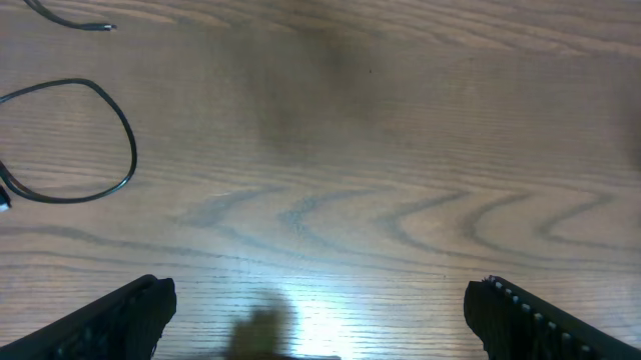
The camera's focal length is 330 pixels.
I need to move sideways to line up with the black plug, and the move is 324 millimeters to the left.
Along where the gripper points, the separation between its tips and the black plug is 214 millimeters.
